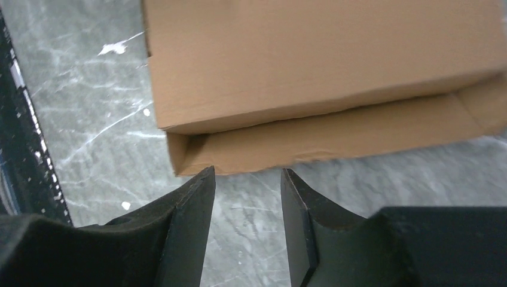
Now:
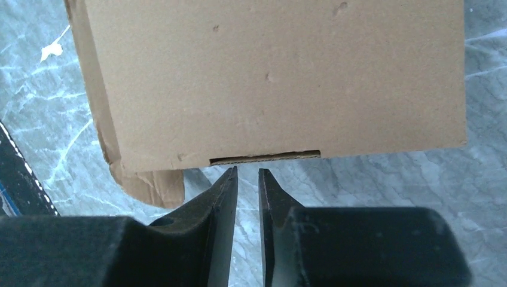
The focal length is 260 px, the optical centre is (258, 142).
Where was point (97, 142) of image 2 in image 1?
[133, 132]
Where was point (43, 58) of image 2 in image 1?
[102, 52]
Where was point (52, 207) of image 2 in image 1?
[58, 187]
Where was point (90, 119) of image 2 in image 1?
[133, 112]
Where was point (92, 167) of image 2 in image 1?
[119, 155]
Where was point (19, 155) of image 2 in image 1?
[37, 132]
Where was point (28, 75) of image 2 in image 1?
[80, 63]
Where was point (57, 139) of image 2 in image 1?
[90, 123]
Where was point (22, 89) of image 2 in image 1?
[68, 73]
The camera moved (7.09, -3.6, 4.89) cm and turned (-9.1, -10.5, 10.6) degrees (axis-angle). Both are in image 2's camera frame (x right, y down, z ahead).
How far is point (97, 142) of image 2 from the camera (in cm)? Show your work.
Same point in image 1: (133, 132)
Lens distortion: small
Corrected for the turn = (133, 132) rotated by (9.1, 10.5, -10.6) degrees = (183, 110)
Parallax in x = 183 − 97 = 86 px
Pixels from centre = 183 − 258 = -75 px
Depth = (focal length × move right − pixels from centre × move ahead) ÷ parallax = (260 × 7.09 − (-75) × 4.89) ÷ 86 = (1843.4 − (-366.75)) ÷ 86 = 2210.15 ÷ 86 = 25.7 cm
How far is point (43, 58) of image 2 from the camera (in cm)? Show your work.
Same point in image 1: (102, 52)
Lens distortion: small
Corrected for the turn = (102, 52) rotated by (9.1, 10.5, -10.6) degrees = (137, 40)
Parallax in x = 137 − 43 = 94 px
Pixels from centre = 137 − 258 = -121 px
Depth = (focal length × move right − pixels from centre × move ahead) ÷ parallax = (260 × 7.09 − (-121) × 4.89) ÷ 94 = (1843.4 − (-591.69)) ÷ 94 = 2435.09 ÷ 94 = 25.9 cm
